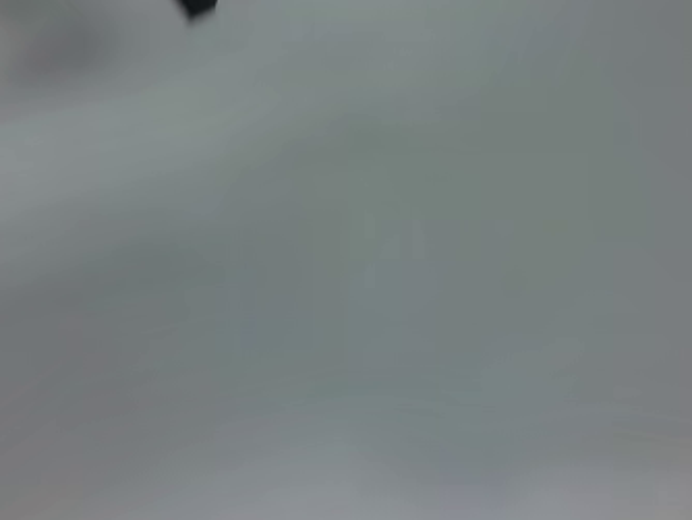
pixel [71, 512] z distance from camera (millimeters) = 304
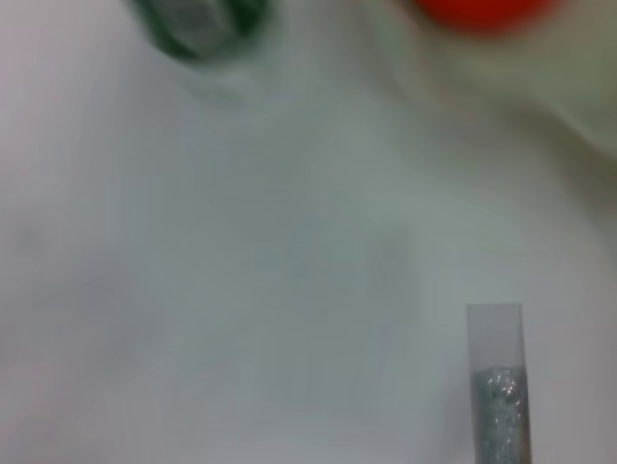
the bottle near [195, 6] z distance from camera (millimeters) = 253
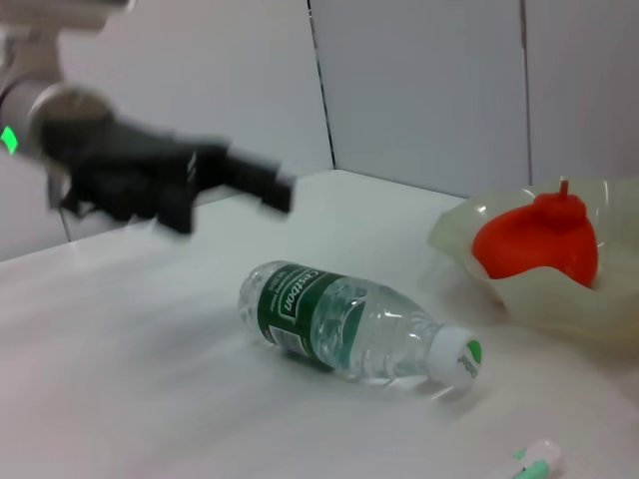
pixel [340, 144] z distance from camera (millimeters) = 933
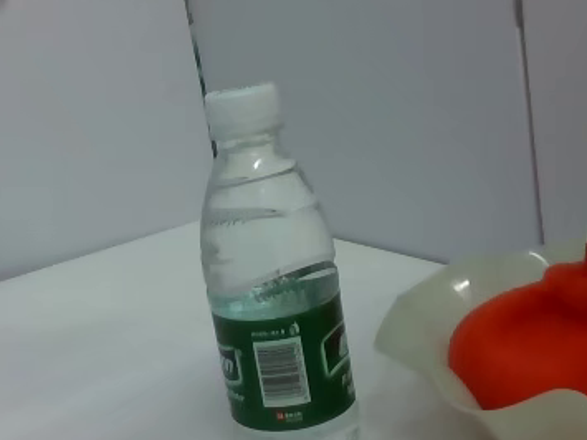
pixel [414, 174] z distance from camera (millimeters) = 727
